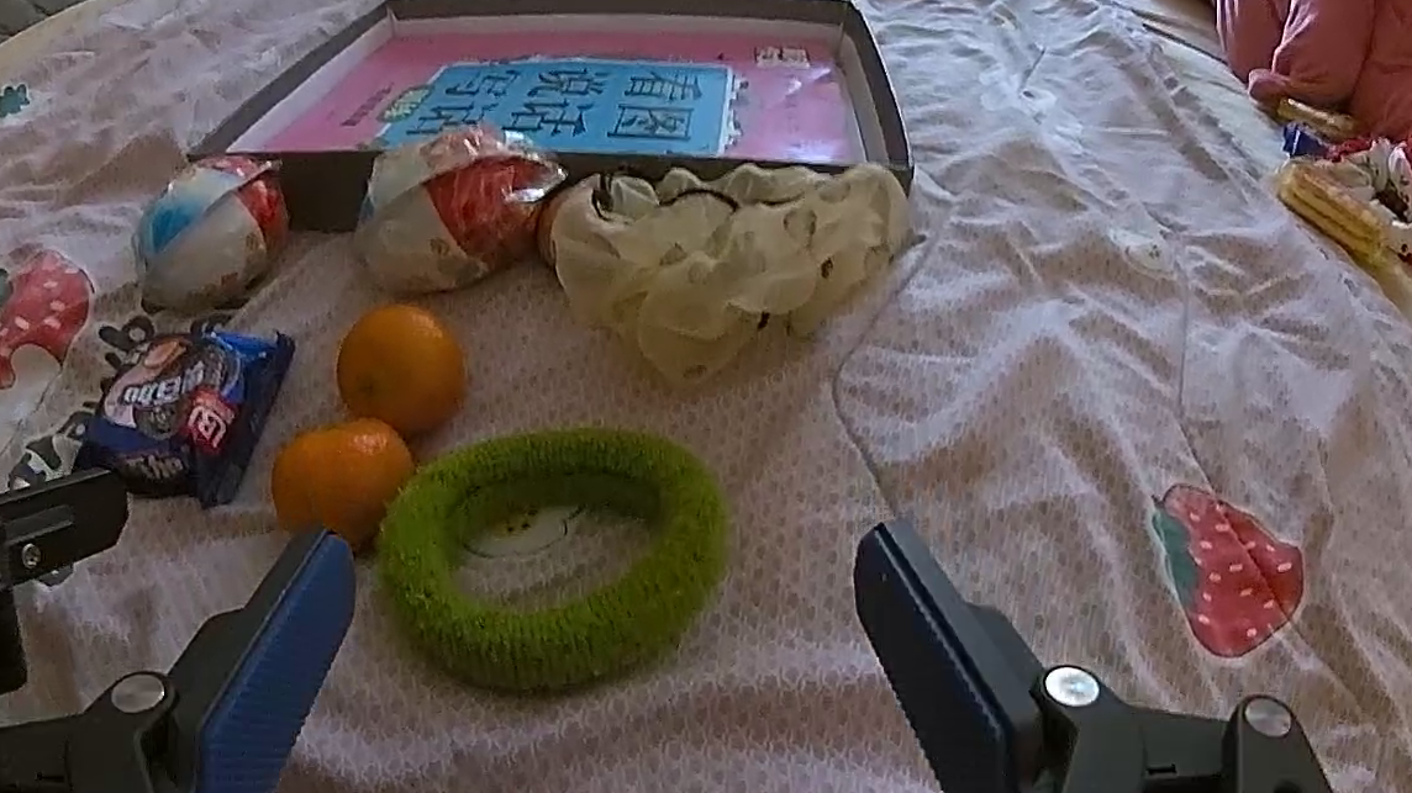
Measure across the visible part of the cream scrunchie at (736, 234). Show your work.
Real size ≈ 9.1 cm
Edge pixels: (559, 281), (889, 263)
Size in pixels = sqrt((889 - 559)^2 + (281 - 263)^2) = 330 px
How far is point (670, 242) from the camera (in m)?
0.198
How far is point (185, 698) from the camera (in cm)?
6.7
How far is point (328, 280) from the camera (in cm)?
27.0
